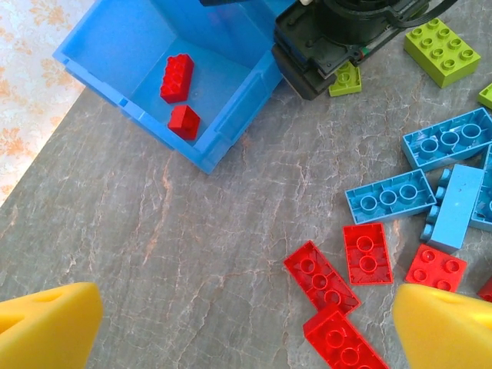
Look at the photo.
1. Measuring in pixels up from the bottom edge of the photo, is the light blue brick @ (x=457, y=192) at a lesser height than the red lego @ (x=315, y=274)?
No.
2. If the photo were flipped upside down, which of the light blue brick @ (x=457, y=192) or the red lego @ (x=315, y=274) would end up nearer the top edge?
The red lego.
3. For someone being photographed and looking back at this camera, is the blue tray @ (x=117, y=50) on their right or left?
Right.
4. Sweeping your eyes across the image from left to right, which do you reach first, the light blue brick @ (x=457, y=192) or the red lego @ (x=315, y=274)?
The red lego.
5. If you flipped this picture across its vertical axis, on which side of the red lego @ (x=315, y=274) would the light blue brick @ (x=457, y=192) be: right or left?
Left.
